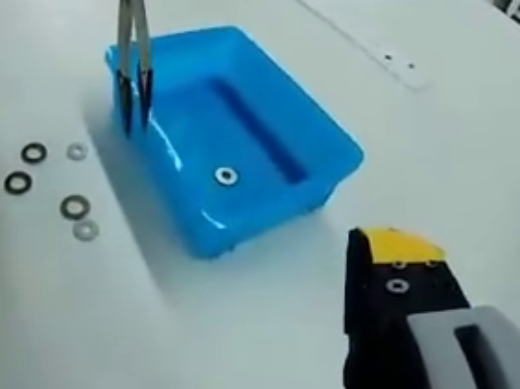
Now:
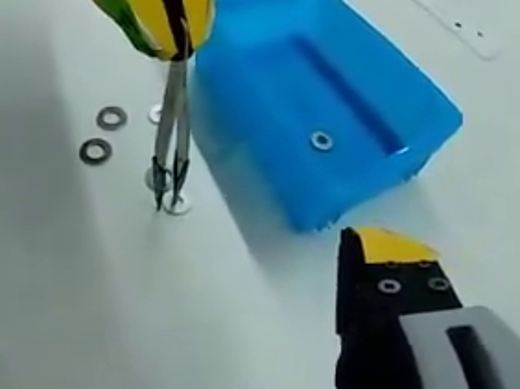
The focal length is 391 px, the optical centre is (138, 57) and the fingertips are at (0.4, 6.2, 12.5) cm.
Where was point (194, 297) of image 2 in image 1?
[100, 315]
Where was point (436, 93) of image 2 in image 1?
[337, 130]
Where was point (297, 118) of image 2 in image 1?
[205, 155]
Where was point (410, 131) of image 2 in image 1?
[315, 166]
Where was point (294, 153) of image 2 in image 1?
[198, 188]
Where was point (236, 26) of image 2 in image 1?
[159, 69]
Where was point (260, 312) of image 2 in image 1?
[160, 331]
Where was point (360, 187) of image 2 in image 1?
[258, 218]
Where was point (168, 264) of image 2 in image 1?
[79, 289]
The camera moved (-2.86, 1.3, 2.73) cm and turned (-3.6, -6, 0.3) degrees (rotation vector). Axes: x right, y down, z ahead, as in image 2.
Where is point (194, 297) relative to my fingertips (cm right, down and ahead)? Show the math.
Same point in image 1: (100, 315)
Lens distortion: too large to triangulate
Estimated depth ~ 16.1 cm
Right of the camera ~ 2.7 cm
Down from the camera ~ 11.5 cm
Offset = (right, down, depth) - fingertips = (2.7, 11.5, 16.1) - (0.4, 6.2, 12.5) = (2.3, 5.3, 3.6) cm
Between the fingers? no
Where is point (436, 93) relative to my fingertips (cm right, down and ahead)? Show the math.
Same point in image 1: (337, 130)
Lens distortion: too large to triangulate
Estimated depth ~ 19.2 cm
Right of the camera ~ 18.6 cm
Down from the camera ~ 2.2 cm
Offset = (right, down, depth) - fingertips = (18.6, 2.2, 19.2) - (0.4, 6.2, 12.5) = (18.2, -4.0, 6.7) cm
Between the fingers? no
